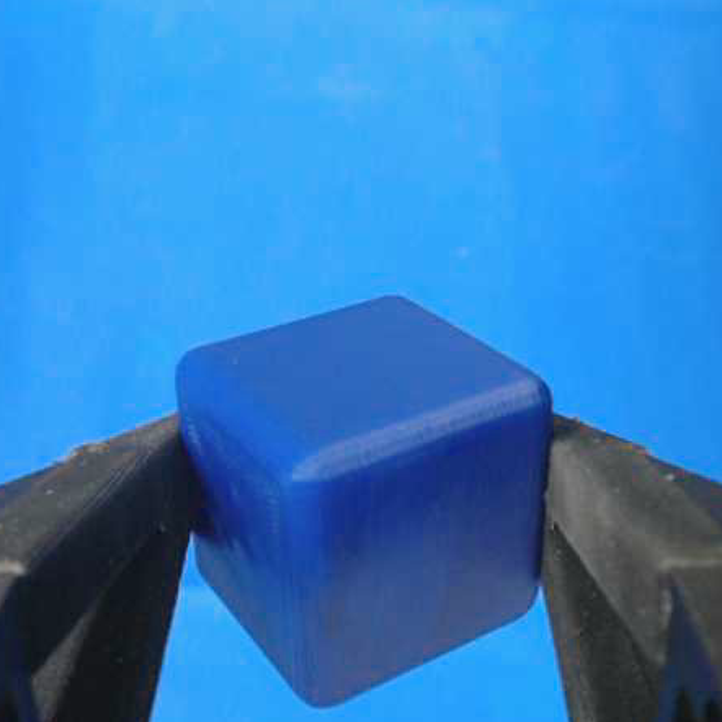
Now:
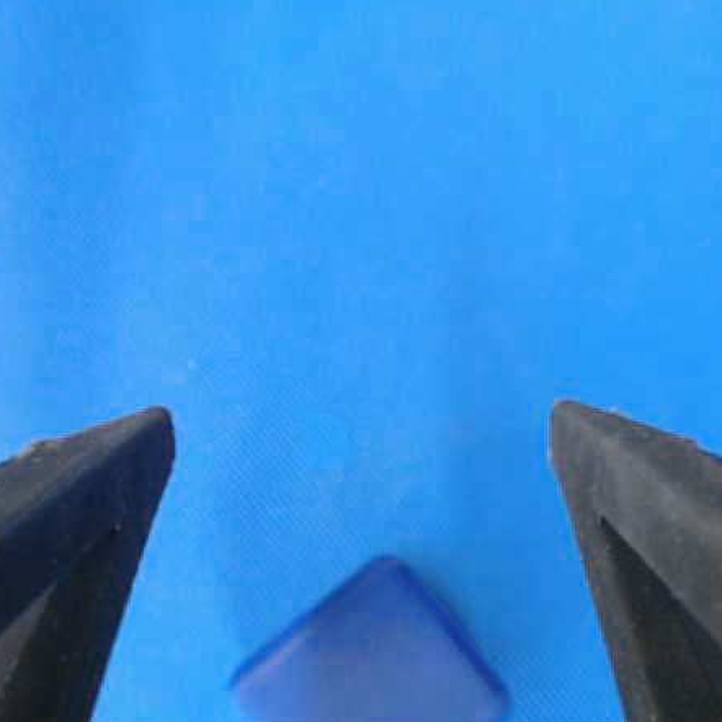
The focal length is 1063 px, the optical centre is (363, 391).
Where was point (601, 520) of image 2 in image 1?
on the gripper
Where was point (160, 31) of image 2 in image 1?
[35, 96]
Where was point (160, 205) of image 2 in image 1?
[40, 199]
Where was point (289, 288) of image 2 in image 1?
[125, 247]
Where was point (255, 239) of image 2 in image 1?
[102, 219]
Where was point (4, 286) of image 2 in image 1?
out of view
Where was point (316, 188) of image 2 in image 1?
[138, 188]
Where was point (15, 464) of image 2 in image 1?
on the gripper
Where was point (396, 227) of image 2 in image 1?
[189, 211]
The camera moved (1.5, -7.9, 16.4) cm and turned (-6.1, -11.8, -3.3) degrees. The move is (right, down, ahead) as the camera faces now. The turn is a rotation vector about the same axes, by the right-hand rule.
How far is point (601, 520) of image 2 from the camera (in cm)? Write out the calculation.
Same point in image 1: it moves with the camera, so can't triangulate
Depth ≈ 14.0 cm
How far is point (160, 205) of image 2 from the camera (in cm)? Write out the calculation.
Same point in image 1: (40, 199)
Lens distortion: small
With the camera's turn undone = (40, 199) rotated by (6.1, 11.8, 3.3) degrees = (278, 77)
Disparity in y = 77 − 205 = -128 px
Pixels from centre = 77 − 391 = -314 px
Depth = (focal length × move down − pixels from centre × move ahead) ÷ disparity = (1063 × (-7.9) − (-314) × 16.4) ÷ (-128) = (-8397.7 − (-5149.6)) ÷ (-128) = -3248.1 ÷ (-128) = 25.4 cm
